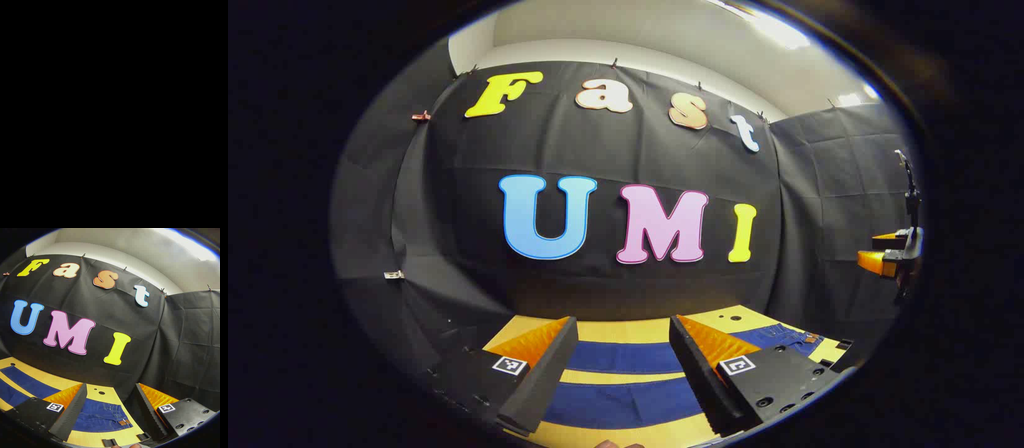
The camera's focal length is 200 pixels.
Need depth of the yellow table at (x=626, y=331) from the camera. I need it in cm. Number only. 67.2
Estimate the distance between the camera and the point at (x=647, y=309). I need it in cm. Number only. 75.3
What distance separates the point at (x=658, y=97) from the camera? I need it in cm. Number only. 71.3
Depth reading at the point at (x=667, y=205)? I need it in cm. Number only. 72.0
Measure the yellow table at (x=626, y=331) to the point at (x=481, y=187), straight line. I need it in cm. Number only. 80.8
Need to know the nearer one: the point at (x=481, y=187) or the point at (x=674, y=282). point at (x=481, y=187)
